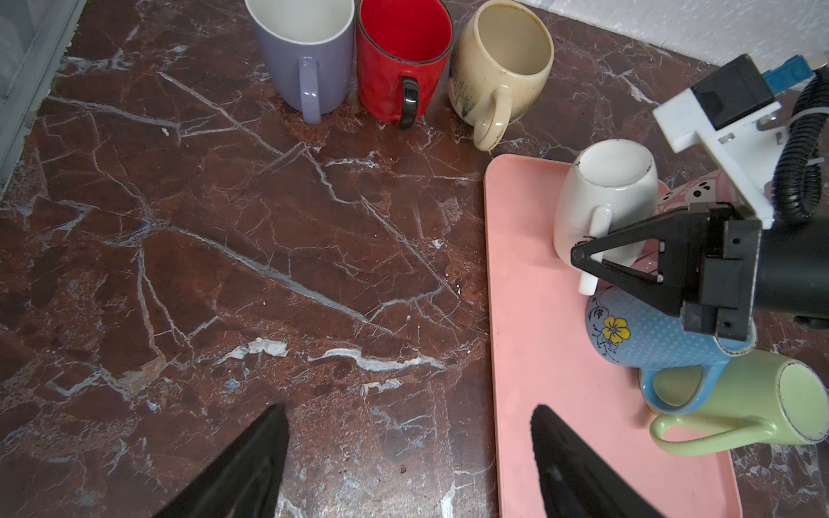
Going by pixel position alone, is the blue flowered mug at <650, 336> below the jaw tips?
No.
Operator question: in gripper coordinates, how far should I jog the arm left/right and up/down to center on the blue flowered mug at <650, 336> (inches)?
Shift 8.6 inches to the right and 3.5 inches down.
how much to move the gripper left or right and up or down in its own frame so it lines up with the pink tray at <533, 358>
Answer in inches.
The in-plane displacement from the gripper axis to the pink tray at <533, 358> amounts to 5.0 inches to the right and 5.2 inches down.
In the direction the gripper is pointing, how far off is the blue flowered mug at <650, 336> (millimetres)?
I'd say 143 millimetres.
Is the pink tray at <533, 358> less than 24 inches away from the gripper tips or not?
Yes
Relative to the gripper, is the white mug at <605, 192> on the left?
No
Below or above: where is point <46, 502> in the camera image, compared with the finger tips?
Point <46, 502> appears below the finger tips in the camera image.
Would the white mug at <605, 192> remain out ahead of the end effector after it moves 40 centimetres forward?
No
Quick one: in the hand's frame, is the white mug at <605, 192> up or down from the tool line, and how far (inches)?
The gripper's vertical error to the white mug at <605, 192>, expressed in its own frame, is 1.1 inches up.
